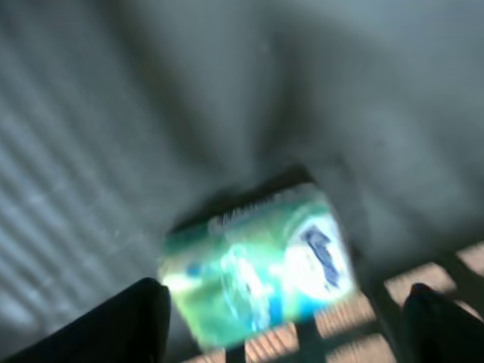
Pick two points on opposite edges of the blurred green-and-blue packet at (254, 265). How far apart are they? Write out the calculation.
Actual span ≈ 4.9 cm
Edge pixels: (233, 211), (278, 325)
Apparent span = √((278 - 233)² + (325 - 211)²) = 123 px
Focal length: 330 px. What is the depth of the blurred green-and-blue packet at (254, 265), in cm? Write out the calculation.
Depth = focal length · actual span / apparent span = 330 · 4.9 / 123 = 13.1 cm
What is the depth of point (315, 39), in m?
0.12
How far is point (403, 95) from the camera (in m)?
0.13
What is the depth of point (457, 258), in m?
0.15
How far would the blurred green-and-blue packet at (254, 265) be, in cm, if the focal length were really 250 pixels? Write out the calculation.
Depth = focal length · actual span / apparent span = 250 · 4.9 / 123 = 10.0 cm
